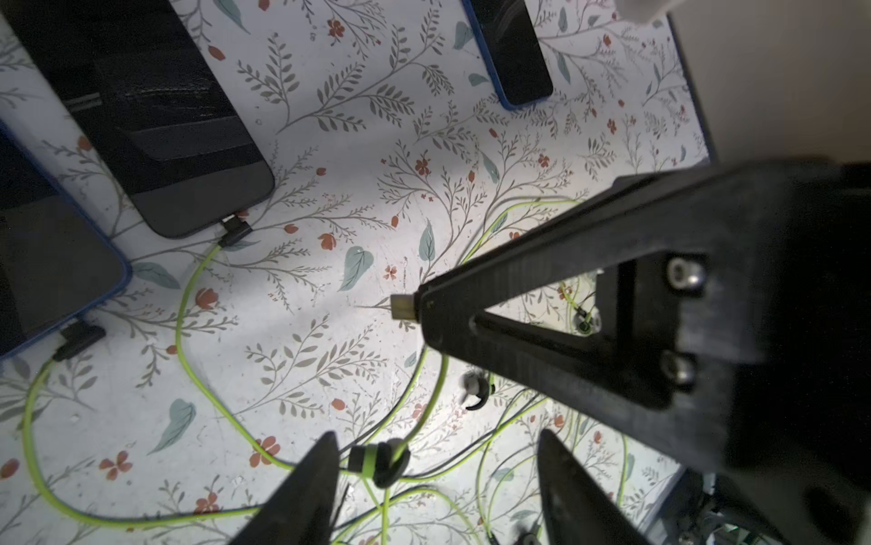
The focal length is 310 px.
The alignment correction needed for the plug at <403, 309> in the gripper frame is 10 mm left and 36 mm up.
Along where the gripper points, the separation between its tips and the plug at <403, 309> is 17 mm.
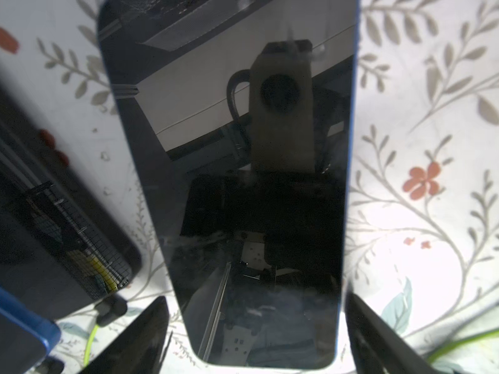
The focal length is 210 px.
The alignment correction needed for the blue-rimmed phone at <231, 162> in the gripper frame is 9 mm left and 61 mm up.
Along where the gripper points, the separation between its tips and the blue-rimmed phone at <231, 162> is 9 mm.
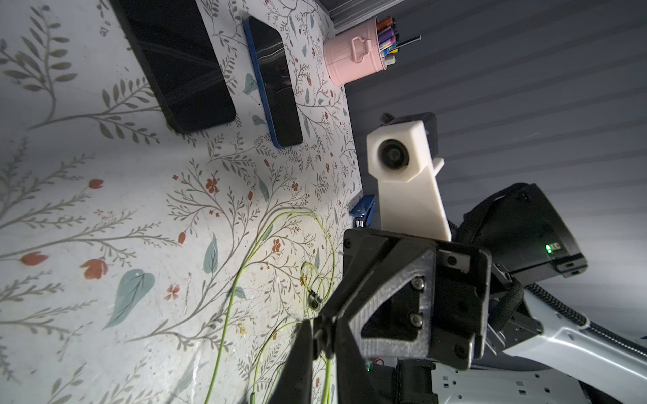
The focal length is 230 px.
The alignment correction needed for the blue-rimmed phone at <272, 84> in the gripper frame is 65 mm left and 82 mm up.
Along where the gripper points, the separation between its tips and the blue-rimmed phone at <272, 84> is 266 mm.
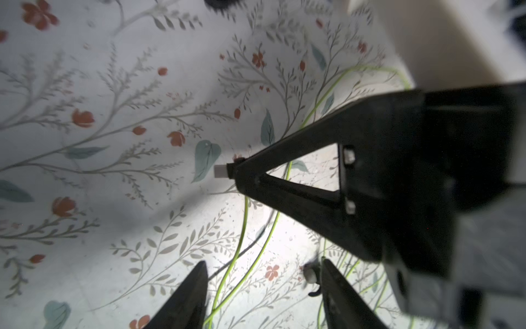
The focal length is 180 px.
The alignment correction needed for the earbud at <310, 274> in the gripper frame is 47 mm right and 84 mm down.
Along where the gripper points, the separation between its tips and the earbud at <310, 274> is 54 mm.
